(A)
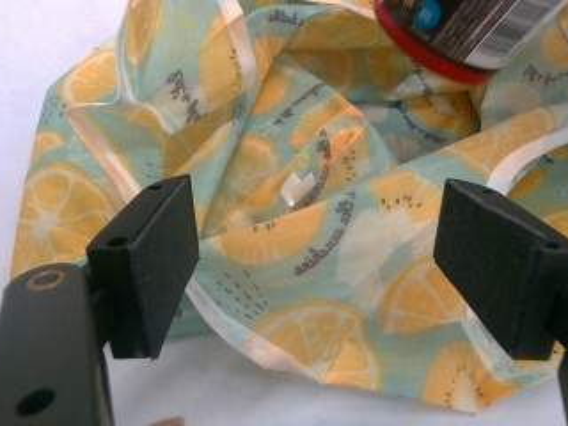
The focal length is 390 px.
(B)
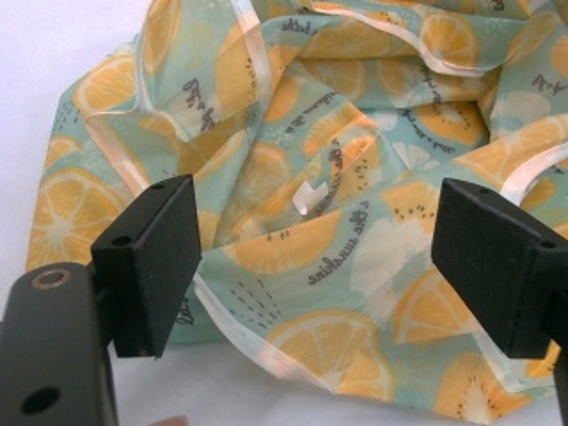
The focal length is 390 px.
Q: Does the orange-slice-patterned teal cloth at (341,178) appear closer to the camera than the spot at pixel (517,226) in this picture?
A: Nope.
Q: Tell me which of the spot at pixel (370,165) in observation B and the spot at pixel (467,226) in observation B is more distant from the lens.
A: spot at pixel (370,165) in observation B
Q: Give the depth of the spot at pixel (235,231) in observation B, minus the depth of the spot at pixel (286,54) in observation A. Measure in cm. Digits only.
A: -4.1
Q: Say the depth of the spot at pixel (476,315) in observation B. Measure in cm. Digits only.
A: 9.1
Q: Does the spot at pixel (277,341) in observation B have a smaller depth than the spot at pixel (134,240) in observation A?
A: Nope.
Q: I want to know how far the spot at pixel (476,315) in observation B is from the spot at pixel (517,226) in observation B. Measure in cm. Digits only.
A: 2.5
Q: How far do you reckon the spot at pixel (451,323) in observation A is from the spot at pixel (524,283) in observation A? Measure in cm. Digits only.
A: 8.3
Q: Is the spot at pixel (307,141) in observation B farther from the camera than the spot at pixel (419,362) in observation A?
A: Yep.
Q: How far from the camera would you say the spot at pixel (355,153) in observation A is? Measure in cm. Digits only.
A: 15.4
